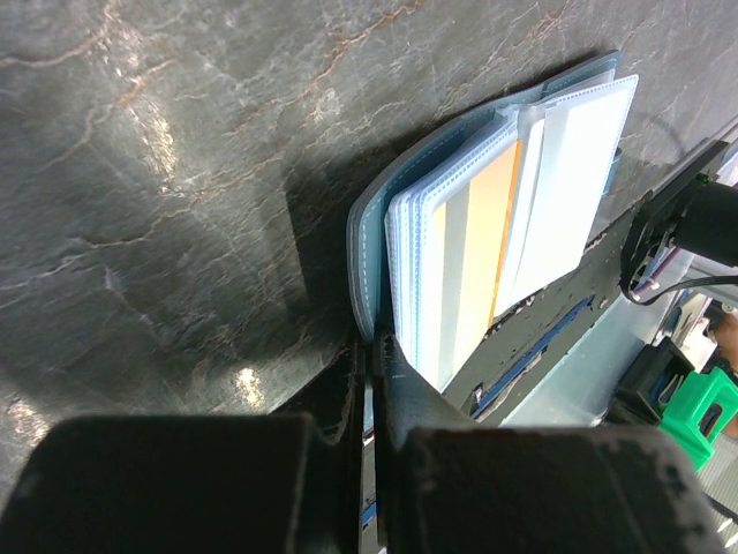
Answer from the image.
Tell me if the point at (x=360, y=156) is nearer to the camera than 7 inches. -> Yes.
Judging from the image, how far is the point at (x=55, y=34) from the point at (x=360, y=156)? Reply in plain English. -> roughly 3 inches
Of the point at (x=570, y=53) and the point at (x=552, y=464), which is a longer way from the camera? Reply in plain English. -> The farther one is the point at (x=570, y=53).
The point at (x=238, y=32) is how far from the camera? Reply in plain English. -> 3 inches.
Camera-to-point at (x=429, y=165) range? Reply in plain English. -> I'd estimate 5 inches.
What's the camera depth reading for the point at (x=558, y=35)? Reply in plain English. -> Close to 6 inches.
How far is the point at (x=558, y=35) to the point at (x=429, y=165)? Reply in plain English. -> About 3 inches apart.
